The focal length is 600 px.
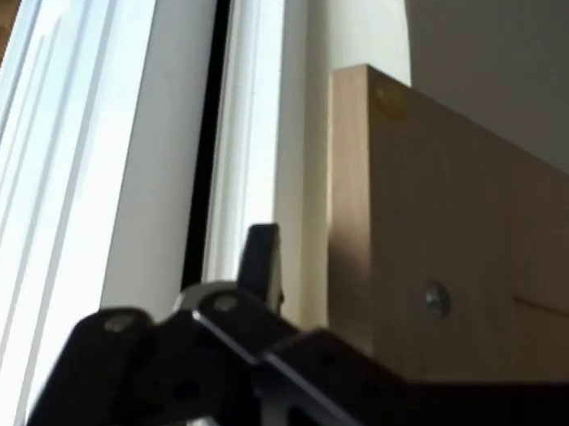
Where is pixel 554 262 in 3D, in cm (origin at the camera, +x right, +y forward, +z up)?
(8.5, 18.3, -1.6)

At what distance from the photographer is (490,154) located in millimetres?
179

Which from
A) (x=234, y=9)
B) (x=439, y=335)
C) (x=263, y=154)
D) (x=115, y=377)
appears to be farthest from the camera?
(x=234, y=9)

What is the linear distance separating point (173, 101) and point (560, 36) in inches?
8.56

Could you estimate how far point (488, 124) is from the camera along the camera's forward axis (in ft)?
0.773

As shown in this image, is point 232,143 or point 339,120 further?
point 232,143

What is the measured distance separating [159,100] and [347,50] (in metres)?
0.101

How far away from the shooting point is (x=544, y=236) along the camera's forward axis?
0.603 ft

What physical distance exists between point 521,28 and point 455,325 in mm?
202

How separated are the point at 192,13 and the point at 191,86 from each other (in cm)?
4.5

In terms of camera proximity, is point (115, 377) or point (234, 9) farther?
point (234, 9)

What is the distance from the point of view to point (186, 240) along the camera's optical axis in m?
0.275

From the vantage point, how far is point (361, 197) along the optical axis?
0.144 m

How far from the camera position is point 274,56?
25.2cm

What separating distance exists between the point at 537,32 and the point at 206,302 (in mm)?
264

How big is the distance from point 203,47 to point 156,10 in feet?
0.094

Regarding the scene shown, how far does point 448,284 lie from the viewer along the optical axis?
0.149 meters

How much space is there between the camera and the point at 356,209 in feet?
0.473

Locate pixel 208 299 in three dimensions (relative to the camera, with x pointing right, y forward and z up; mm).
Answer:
(-14, 118, -17)

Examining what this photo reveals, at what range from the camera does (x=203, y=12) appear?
0.324 meters

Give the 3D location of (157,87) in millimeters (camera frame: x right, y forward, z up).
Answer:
(-60, 292, 61)

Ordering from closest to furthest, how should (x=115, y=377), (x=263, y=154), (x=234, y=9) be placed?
(x=115, y=377)
(x=263, y=154)
(x=234, y=9)

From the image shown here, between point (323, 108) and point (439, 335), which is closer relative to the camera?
point (439, 335)
